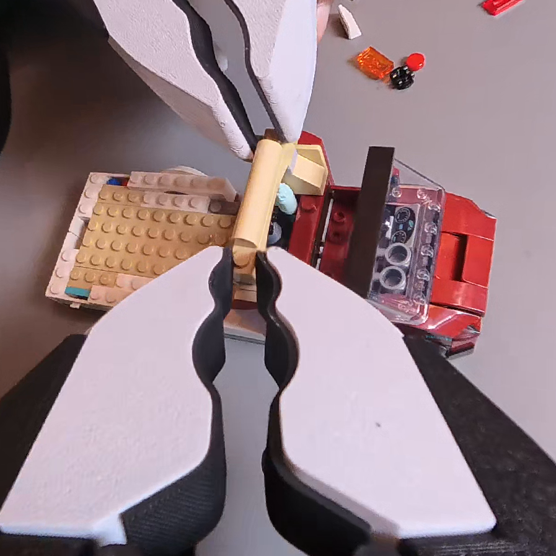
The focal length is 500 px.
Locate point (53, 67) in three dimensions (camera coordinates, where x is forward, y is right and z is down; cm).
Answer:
(30.0, -13.9, -12.8)

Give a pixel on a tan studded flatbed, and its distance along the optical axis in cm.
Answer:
(148, 240), 21.6 cm

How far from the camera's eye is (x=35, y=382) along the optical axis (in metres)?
0.082

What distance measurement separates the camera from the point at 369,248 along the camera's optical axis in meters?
0.149

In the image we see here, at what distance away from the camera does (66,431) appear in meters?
0.074

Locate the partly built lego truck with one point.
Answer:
(296, 240)

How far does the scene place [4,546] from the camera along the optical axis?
5.9cm

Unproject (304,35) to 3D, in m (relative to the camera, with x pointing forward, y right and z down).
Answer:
(0.141, 0.006, -0.067)

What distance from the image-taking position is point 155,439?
7.3 centimetres

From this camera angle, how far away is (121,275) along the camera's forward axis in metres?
0.212

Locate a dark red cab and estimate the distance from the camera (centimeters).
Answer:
(450, 253), 16.3 centimeters

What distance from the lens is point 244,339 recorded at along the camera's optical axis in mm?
208

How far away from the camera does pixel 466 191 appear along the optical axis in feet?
0.687
